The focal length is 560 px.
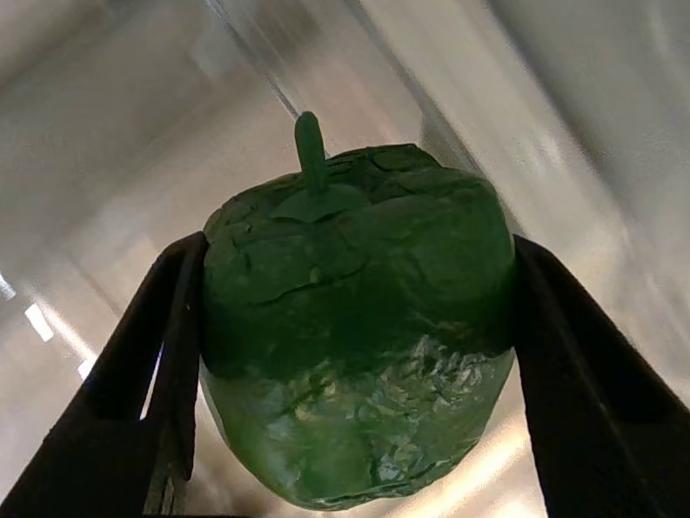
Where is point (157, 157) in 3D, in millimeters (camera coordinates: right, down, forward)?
(-74, -40, 219)

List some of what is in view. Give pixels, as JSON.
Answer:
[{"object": "green pepper", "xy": [356, 320]}]

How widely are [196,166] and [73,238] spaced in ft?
0.185

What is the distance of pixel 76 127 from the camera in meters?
0.212

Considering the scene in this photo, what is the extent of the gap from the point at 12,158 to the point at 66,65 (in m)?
0.041

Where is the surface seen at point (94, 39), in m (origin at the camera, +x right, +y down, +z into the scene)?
(-0.096, -0.084, 0.209)

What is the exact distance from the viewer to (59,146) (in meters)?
0.212

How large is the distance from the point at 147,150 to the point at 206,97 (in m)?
0.031

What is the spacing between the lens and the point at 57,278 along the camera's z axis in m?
0.218

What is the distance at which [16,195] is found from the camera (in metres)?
0.211

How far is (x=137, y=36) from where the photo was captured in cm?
21.2

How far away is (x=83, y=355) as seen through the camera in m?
0.224

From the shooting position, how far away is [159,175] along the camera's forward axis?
0.220m

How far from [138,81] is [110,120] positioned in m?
0.019

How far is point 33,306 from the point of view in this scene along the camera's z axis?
217 mm
